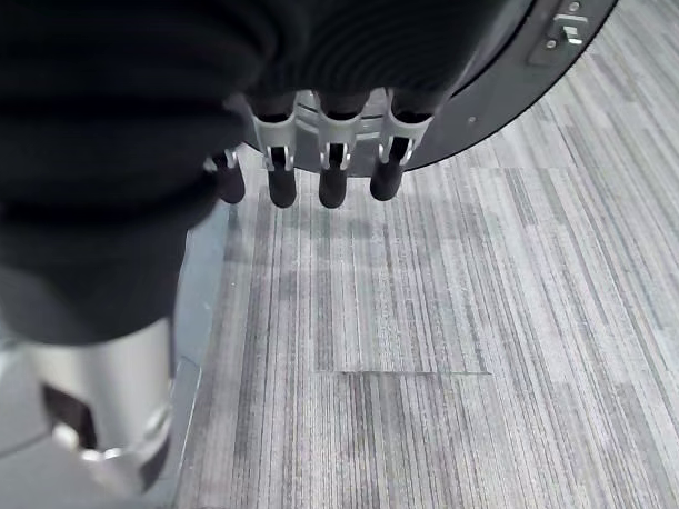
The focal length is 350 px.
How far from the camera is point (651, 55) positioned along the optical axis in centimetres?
108.9

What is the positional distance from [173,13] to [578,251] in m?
0.78

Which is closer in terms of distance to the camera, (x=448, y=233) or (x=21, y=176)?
(x=21, y=176)

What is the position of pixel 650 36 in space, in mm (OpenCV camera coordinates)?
(982, -688, 1154)

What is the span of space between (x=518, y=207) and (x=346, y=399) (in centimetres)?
52.2

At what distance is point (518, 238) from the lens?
68.4 cm

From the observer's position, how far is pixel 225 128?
6.9cm

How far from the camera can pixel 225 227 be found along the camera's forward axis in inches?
24.94

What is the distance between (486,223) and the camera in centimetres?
69.9

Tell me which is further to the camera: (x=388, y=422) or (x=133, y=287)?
(x=388, y=422)

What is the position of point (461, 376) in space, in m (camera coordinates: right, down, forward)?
(0.187, 0.187, 0.530)

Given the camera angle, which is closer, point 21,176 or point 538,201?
point 21,176

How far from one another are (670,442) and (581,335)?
18.0 cm

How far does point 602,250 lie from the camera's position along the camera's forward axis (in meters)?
0.68

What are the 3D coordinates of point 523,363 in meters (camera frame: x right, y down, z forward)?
(0.288, 0.172, 0.547)

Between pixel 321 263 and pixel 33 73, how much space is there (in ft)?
1.90

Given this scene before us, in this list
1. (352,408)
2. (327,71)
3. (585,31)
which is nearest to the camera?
(327,71)

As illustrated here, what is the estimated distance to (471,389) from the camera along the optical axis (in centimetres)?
52.0

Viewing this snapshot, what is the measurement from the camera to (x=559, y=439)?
1.601 ft

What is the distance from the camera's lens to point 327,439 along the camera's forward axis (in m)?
0.47

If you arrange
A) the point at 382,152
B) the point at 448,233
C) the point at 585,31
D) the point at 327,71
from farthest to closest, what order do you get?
1. the point at 448,233
2. the point at 585,31
3. the point at 382,152
4. the point at 327,71

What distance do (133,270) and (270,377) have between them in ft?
1.59

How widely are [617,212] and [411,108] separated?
82.6cm
